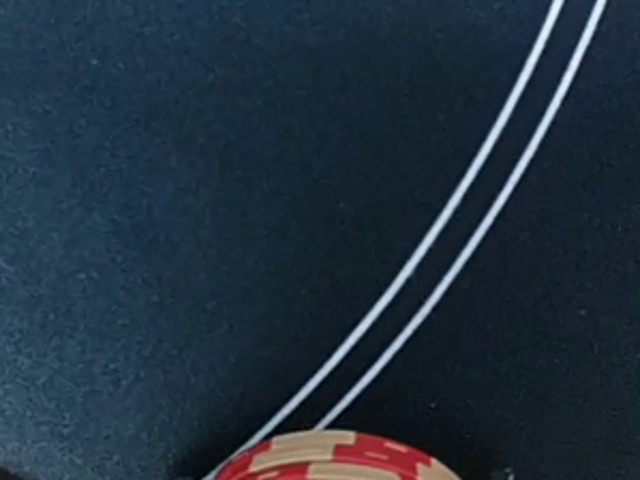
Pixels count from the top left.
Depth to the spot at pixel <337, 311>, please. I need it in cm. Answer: Roughly 9.3cm
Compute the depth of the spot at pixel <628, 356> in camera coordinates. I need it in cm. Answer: Roughly 9.4cm
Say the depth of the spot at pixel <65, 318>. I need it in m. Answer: Roughly 0.094m
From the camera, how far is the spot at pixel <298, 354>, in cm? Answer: Roughly 9.4cm
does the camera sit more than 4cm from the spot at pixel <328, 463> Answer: Yes
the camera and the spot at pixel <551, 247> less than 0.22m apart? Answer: Yes
